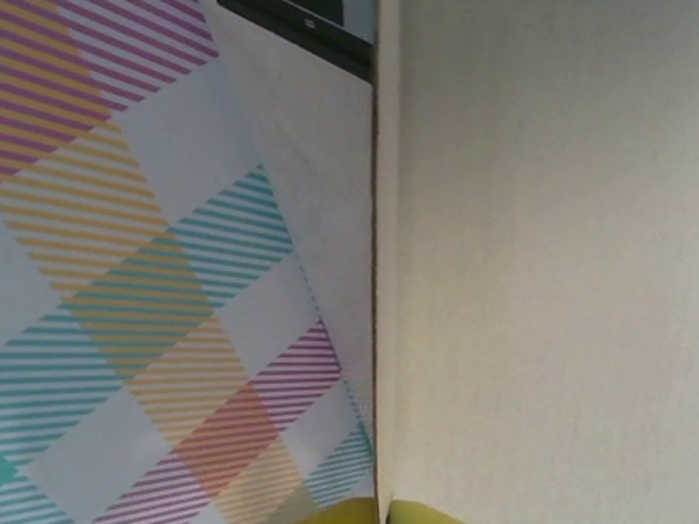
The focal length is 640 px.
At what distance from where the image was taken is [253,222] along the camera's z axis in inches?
20.07

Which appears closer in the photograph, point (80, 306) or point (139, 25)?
point (139, 25)

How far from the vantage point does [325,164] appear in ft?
1.36

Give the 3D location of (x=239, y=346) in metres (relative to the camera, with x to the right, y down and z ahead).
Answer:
(-0.093, 0.072, 0.545)

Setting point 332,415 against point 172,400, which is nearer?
point 172,400

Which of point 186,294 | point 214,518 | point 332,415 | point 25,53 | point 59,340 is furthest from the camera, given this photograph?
point 332,415

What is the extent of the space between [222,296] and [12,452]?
182 mm

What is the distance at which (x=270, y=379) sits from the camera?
587 mm

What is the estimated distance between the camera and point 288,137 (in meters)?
0.43

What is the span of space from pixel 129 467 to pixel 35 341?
0.481 ft

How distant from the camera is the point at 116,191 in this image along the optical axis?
1.382 ft

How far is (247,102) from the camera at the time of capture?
17.11 inches

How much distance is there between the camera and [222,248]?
0.50 m

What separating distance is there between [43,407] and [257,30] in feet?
0.94

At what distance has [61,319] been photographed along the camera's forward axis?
0.42m

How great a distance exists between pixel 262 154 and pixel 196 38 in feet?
0.29

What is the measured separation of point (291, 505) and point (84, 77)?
1.583 feet

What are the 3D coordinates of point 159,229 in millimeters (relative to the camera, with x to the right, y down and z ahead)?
(-132, -22, 452)

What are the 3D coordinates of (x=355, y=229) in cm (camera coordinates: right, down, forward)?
(0.4, -2.2, 44.2)

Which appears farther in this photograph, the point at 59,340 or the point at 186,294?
the point at 186,294

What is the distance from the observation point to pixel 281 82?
394 millimetres

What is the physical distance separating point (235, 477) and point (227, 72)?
36.8 centimetres

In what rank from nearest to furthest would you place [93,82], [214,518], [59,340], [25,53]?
[25,53] < [93,82] < [59,340] < [214,518]
